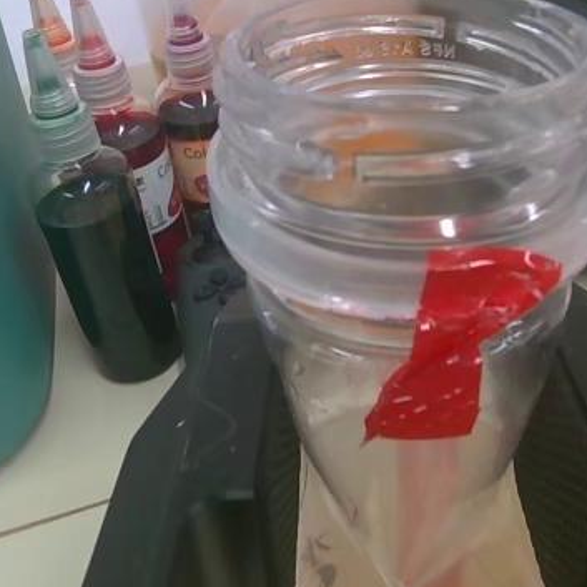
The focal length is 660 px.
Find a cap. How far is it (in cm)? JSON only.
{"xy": [60, 120], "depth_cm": 22.8}
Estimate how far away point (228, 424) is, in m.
0.06
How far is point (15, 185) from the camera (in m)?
0.25
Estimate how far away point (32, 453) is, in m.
0.27
